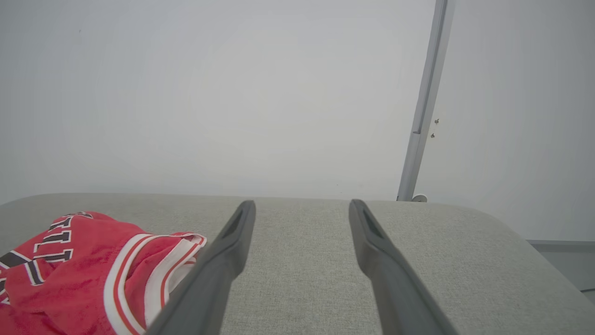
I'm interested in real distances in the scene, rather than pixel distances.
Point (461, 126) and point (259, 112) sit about 56 centimetres from each other.
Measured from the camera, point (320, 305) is 25 centimetres away.
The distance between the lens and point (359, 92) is 55 centimetres.
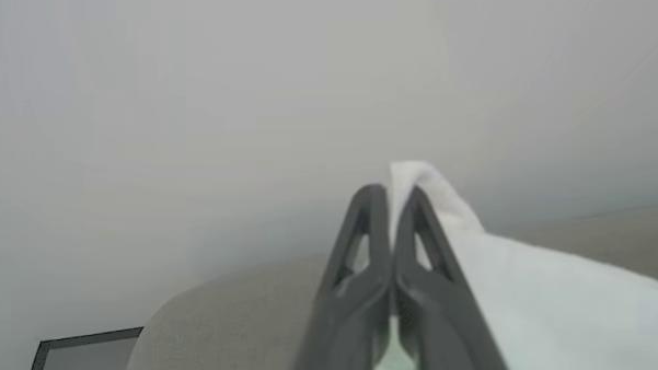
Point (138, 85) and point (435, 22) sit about 30 centimetres from each other.
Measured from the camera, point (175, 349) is 55 centimetres away.
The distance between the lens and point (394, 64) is 53 centimetres.
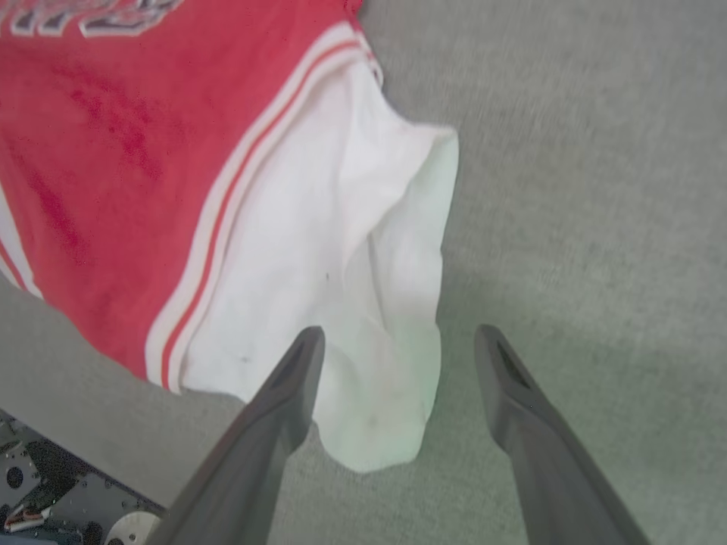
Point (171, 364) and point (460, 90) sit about 15 centimetres from each other.
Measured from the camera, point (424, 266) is 13 centimetres away.
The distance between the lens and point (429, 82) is 13 centimetres.
